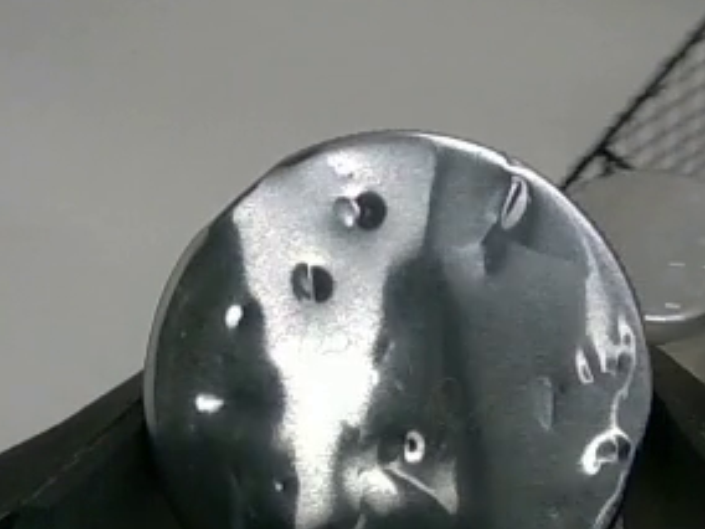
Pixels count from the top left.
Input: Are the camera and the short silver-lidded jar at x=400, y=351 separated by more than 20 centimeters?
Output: No.
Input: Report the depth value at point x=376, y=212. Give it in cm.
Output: 11.2 centimeters.
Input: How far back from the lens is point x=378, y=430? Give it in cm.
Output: 10.7 centimeters.
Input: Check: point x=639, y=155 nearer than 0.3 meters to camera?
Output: No.
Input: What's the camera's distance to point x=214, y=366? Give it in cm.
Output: 11.1 centimeters.
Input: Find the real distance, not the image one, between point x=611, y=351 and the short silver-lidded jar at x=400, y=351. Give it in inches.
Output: 0.9 inches.
